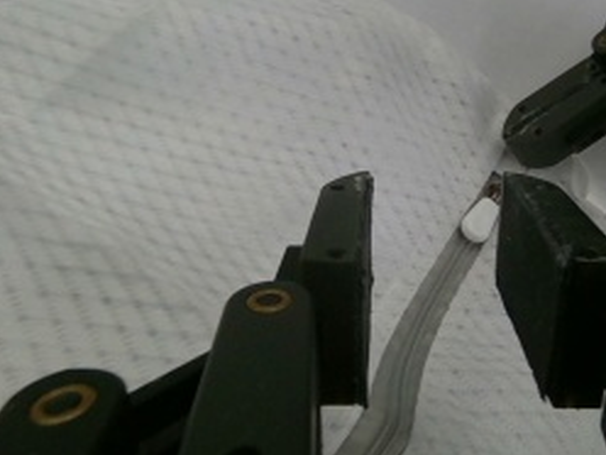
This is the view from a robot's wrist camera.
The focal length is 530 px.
### Of the point at 343,35 and the point at 267,155, which is a longer way from the camera?
The point at 343,35

### Tell me which of the spot at pixel 404,358 and the point at 445,140 is more distant from the lens.
The point at 445,140

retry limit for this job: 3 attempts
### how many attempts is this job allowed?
the job is allowed 3 attempts.

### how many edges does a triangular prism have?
nine edges

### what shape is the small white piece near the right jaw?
it's a rounded, elongated oval.

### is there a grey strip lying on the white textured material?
yes, there is

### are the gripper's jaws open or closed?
the gripper's jaws are open.

### Taking 20 centimetres as the threshold, is the point at 103,284 beyond it from the camera?
No

### Camera distance of the point at 436,162, in centimetres?
18.9 centimetres

